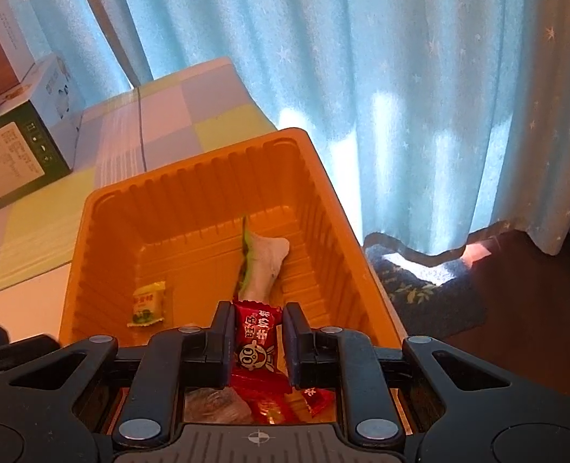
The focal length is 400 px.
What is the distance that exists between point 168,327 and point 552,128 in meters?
1.044

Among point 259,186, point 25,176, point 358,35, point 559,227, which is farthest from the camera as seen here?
point 559,227

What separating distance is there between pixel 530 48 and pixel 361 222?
63.8 centimetres

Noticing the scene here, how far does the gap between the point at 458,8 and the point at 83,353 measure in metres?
0.802

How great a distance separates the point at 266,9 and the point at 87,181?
456 millimetres

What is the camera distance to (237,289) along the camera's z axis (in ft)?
1.056

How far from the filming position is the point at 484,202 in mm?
1052

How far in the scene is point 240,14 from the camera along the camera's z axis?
67.6cm

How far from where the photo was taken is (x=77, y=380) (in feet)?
0.223

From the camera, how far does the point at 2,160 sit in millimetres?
462

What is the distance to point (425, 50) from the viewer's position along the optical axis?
72.3cm

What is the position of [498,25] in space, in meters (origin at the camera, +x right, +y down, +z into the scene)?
(0.421, -0.390, 0.634)

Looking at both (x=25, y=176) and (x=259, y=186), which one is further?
(x=25, y=176)

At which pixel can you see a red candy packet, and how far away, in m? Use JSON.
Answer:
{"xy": [257, 342], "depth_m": 0.128}

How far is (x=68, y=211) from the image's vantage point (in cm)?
45.6

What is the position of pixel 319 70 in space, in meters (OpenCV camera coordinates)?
(0.071, -0.317, 0.759)

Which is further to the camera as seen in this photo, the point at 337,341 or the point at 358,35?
the point at 358,35

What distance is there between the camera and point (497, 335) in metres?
1.000
